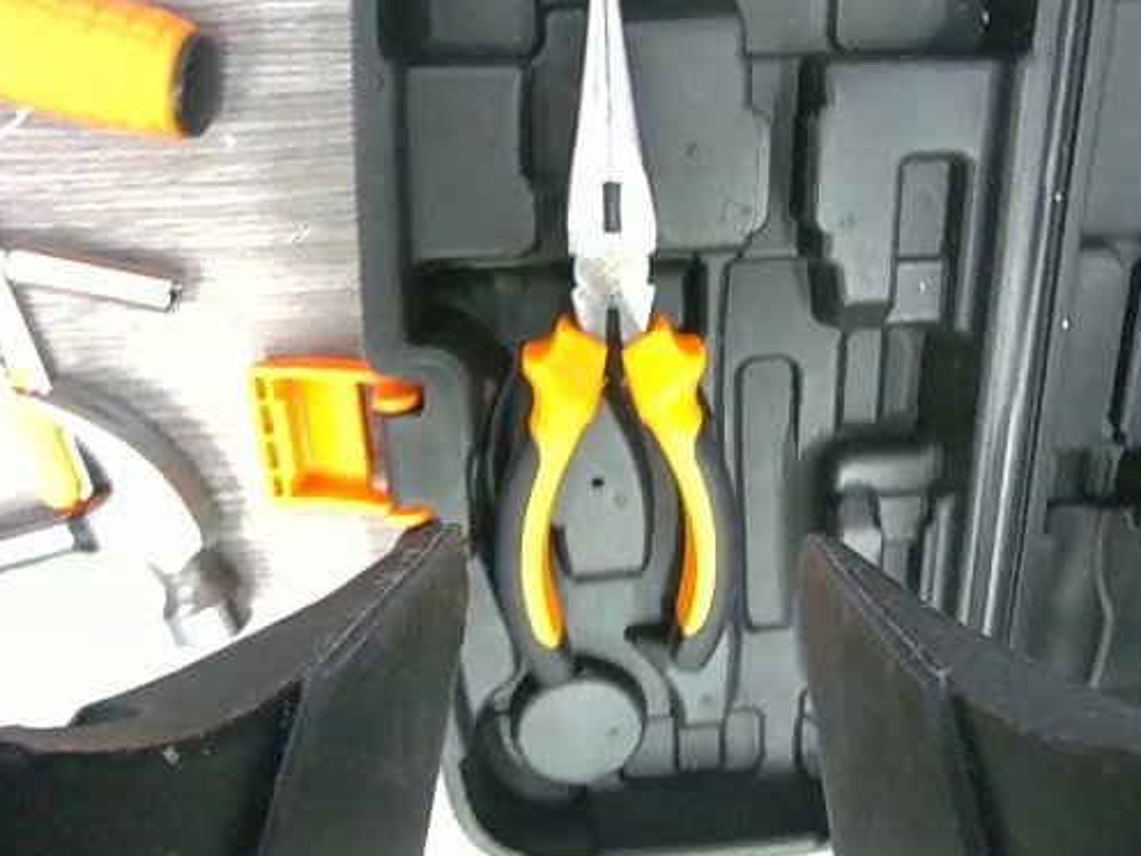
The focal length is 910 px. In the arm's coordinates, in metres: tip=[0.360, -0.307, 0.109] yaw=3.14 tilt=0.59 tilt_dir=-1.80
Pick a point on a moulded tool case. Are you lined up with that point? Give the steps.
Moulded tool case: at (1017, 194)
Spot straight below the gripper: (587, 426)
Error right in the image ≈ 0.095 m
Error up in the image ≈ 0.055 m
Image right, in the arm's axes = (cos(yaw), sin(yaw)) = (cos(3.14), sin(3.14)) = (-1.000, 0.002)
Image up, in the arm's axes = (-sin(yaw), cos(yaw)) = (-0.002, -1.000)
Move = error right × image right + error up × image up = 0.095 × (-1.000, 0.002) + 0.055 × (-0.002, -1.000) = (-0.095, -0.055) m
Target = tip + move = (0.360, -0.307) + (-0.095, -0.055) = (0.265, -0.362) m
Distance to move = √((-0.095)² + (-0.055)²) = 0.110 m
Lined up (within 0.02 m)? 0.110 ≥ 0.02, so no
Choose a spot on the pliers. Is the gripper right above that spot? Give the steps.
Pliers: at (608, 217)
Spot straight below the gripper: (587, 426)
Error right in the image ≈ 0.003 m
Error up in the image ≈ 0.050 m
Image right, in the arm's axes = (cos(yaw), sin(yaw)) = (cos(3.14), sin(3.14)) = (-1.000, 0.002)
Image up, in the arm's axes = (-sin(yaw), cos(yaw)) = (-0.002, -1.000)
Move = error right × image right + error up × image up = 0.003 × (-1.000, 0.002) + 0.050 × (-0.002, -1.000) = (-0.003, -0.050) m
Target = tip + move = (0.360, -0.307) + (-0.003, -0.050) = (0.357, -0.357) m
Distance to move = √((-0.003)² + (-0.050)²) = 0.050 m
Lined up (within 0.02 m)? 0.050 ≥ 0.02, so no
